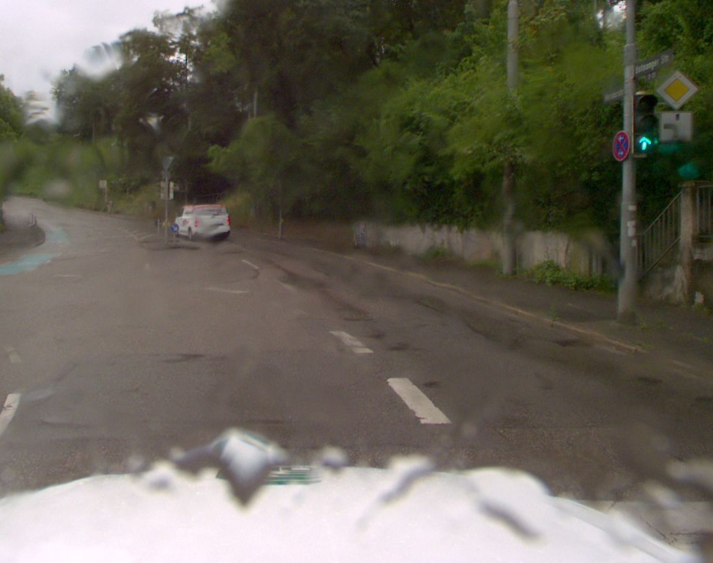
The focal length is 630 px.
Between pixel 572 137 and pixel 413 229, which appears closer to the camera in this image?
pixel 572 137

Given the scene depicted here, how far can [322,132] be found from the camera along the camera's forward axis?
2664 cm

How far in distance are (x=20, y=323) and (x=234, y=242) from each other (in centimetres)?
2298

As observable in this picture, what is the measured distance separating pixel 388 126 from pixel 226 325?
1695 cm

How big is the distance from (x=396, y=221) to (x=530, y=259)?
9.91 meters

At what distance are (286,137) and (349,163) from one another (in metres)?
12.7

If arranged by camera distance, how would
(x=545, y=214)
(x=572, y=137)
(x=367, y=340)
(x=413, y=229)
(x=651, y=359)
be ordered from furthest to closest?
1. (x=413, y=229)
2. (x=545, y=214)
3. (x=572, y=137)
4. (x=367, y=340)
5. (x=651, y=359)

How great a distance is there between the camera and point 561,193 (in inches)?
567

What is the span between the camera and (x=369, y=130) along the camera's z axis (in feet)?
82.8

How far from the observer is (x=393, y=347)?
8277mm

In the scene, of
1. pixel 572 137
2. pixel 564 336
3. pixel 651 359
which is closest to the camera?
pixel 651 359

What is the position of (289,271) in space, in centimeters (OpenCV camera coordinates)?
(-209, -30, 1848)

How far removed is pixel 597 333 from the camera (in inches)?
362

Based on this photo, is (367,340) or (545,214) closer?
(367,340)

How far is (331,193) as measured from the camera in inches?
1236

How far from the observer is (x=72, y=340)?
8.23 meters

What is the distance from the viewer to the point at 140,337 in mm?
8511

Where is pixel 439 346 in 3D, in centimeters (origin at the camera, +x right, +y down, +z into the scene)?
(97, 80, 849)

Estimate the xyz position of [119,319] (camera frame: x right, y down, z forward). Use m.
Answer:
(-3.92, 0.62, 9.93)

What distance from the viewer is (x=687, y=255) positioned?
36.9ft

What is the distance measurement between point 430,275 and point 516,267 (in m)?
2.07

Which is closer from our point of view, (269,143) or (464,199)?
(464,199)

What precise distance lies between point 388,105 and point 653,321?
46.3 feet
